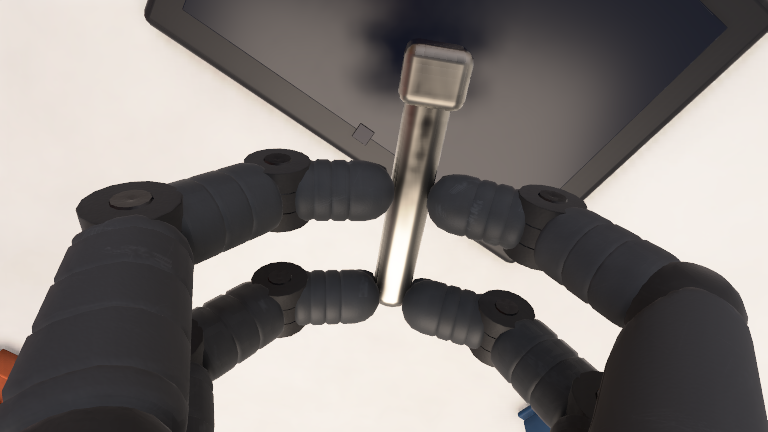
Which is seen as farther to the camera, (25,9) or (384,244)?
(25,9)

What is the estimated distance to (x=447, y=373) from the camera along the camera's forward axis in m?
0.357

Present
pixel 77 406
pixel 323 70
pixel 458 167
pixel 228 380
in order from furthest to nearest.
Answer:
pixel 228 380, pixel 458 167, pixel 323 70, pixel 77 406

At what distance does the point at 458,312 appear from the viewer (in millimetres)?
119

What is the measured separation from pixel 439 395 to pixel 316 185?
325 mm

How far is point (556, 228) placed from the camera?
3.63 inches

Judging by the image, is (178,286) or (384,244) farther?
(384,244)

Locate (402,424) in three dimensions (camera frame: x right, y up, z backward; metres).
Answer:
(0.018, -0.197, -0.396)

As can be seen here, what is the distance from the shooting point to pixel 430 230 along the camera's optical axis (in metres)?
0.289

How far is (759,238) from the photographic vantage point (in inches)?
10.65

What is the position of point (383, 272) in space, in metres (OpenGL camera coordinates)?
(0.000, -0.017, -0.126)

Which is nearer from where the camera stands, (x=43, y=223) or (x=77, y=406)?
(x=77, y=406)

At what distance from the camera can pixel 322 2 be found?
21.2 cm

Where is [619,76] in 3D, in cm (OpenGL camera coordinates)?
(12.2, 7.2, -21.7)

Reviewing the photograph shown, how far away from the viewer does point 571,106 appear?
0.227m

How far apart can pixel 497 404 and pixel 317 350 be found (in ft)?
0.546

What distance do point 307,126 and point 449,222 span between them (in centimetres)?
16.5

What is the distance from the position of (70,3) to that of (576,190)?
312 mm

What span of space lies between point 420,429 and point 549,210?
365 millimetres

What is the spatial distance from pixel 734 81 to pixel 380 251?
0.761 ft

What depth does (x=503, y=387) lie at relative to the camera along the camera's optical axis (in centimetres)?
35.9

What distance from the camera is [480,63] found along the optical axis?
0.722 ft

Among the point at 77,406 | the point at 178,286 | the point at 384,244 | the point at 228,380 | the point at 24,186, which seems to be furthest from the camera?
the point at 228,380
